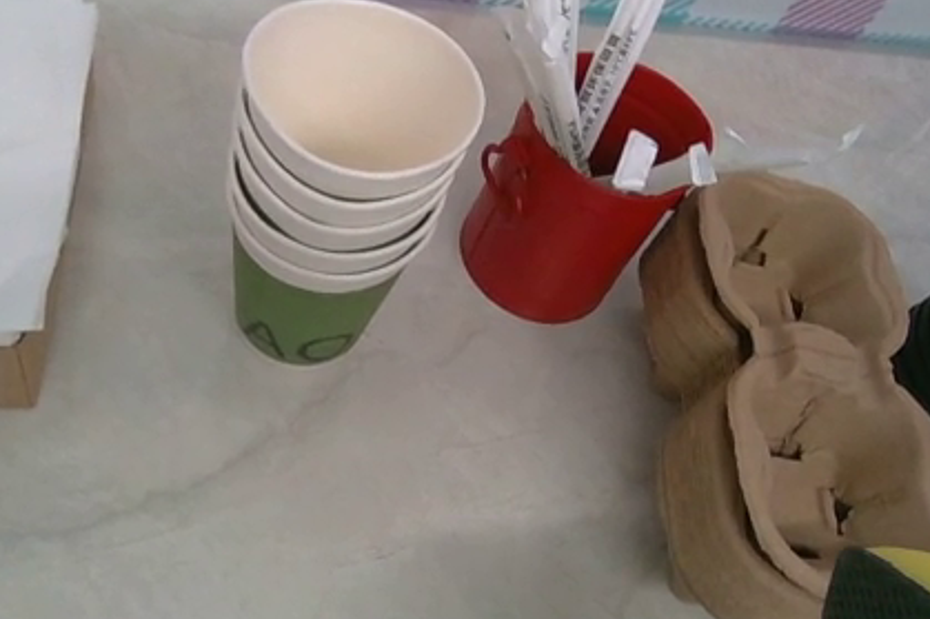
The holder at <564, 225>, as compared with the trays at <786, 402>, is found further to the left in the image.
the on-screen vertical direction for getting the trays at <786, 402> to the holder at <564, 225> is up
